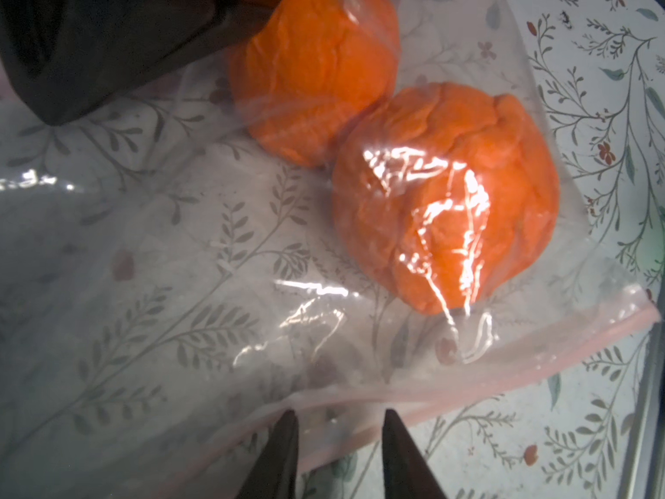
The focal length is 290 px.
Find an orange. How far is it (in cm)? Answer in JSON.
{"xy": [446, 196], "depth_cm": 8.7}
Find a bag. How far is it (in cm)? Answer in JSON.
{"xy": [152, 302], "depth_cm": 10.2}
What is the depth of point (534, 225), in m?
0.10
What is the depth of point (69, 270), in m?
0.10
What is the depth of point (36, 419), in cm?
8.6
